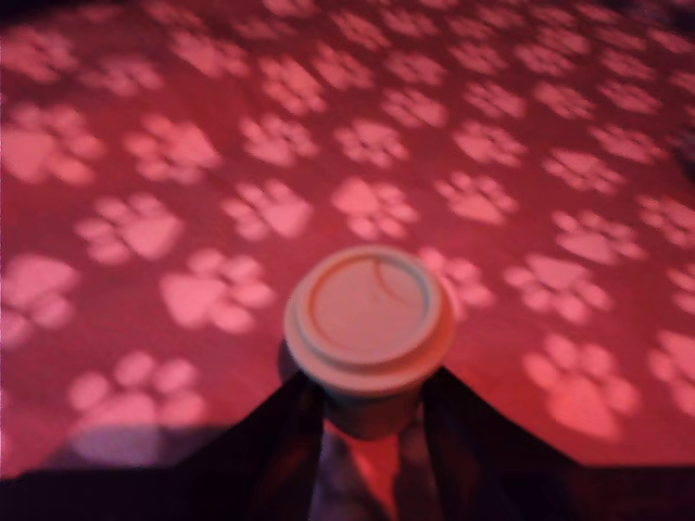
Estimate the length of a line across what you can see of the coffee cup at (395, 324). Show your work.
Real span ≈ 3.1 cm
Endpoints: (308, 376), (447, 294)
Apparent span = √((447 - 308)² + (376 - 294)²) = 161 px
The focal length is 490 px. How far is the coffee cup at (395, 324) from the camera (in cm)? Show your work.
Distance = focal length × real span / apparent span = 490 × 3.1 / 161 = 9.4 cm
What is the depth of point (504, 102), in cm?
26.1
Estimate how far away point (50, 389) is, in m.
0.13
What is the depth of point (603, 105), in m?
0.27
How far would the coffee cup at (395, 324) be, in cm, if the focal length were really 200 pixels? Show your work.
Distance = focal length × real span / apparent span = 200 × 3.1 / 161 = 3.9 cm
